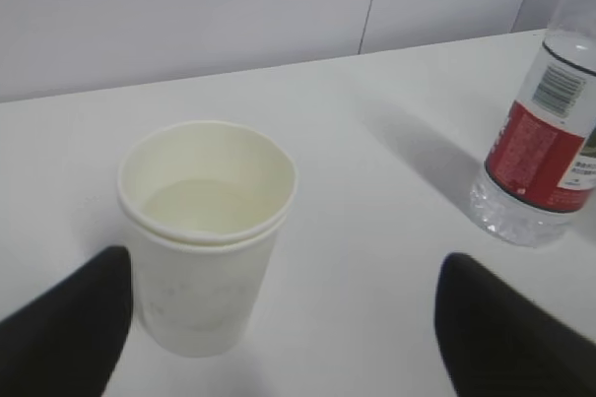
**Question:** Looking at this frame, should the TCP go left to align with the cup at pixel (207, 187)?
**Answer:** yep

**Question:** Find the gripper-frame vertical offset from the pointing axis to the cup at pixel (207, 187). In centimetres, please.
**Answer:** The up/down move of the end effector in its own frame that lines it up with the cup at pixel (207, 187) is 2.8 centimetres down.

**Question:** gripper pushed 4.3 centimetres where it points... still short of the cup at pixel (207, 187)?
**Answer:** yep

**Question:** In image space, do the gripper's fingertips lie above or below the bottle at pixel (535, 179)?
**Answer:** The gripper's fingertips appear below the bottle at pixel (535, 179) in the image.

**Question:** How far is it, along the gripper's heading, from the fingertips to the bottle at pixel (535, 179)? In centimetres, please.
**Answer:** 15.6 centimetres more.

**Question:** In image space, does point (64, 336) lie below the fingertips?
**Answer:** Yep.

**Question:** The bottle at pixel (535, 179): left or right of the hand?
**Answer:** It's right for the bottle at pixel (535, 179).

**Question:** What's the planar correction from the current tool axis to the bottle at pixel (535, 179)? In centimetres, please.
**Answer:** Shift 14.4 centimetres to the right and 4.8 centimetres down.

